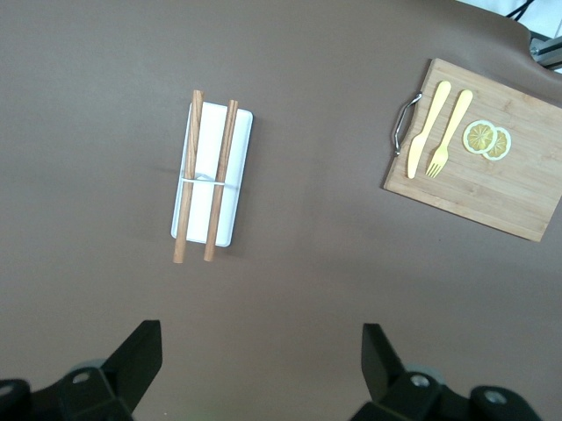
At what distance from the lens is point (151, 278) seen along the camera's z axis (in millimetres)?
622

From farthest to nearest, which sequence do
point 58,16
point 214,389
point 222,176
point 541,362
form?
1. point 541,362
2. point 214,389
3. point 58,16
4. point 222,176

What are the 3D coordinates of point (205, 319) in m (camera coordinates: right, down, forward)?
(-0.148, 0.200, 0.644)

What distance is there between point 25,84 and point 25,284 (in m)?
0.345

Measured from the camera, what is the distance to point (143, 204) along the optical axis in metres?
0.598

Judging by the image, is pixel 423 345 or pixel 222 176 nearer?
pixel 222 176

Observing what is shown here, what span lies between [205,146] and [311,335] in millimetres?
409

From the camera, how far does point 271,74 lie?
22.71 inches

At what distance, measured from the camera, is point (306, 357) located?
0.673 m

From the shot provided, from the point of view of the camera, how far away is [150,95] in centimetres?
56.8

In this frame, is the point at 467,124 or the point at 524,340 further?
the point at 524,340

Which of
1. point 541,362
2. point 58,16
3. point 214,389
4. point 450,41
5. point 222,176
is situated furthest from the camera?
point 541,362

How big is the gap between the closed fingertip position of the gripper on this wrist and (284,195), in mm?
461

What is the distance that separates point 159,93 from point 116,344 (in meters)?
0.467

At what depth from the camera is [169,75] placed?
0.565 meters

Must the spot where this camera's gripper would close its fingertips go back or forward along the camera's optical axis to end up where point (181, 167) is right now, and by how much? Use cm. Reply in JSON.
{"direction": "forward", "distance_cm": 42.2}

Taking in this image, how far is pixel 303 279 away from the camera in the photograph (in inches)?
25.36

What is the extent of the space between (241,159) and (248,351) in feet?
1.213

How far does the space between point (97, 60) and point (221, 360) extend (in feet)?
1.892

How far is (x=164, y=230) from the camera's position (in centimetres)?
60.8

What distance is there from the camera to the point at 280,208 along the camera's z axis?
24.32 inches

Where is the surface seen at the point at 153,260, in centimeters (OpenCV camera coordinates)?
(-23.7, 8.3, 61.6)

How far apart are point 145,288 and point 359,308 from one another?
1.336 feet

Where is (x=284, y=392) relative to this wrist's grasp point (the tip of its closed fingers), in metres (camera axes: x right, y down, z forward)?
(0.011, 0.298, 0.519)

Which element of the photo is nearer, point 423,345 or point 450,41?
point 450,41

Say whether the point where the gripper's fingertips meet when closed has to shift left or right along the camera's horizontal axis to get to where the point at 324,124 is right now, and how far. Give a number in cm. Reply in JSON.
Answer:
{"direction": "right", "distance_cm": 8.2}

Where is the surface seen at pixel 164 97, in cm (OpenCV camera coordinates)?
(-20.1, -19.6, 57.0)
